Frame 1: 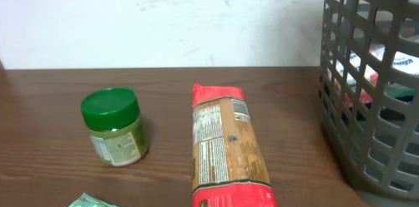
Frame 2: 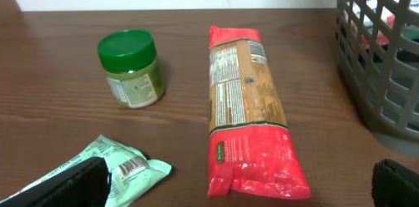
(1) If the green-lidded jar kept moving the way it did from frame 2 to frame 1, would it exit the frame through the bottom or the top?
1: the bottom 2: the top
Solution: 1
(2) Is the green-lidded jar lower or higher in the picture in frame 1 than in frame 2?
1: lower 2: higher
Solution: 1
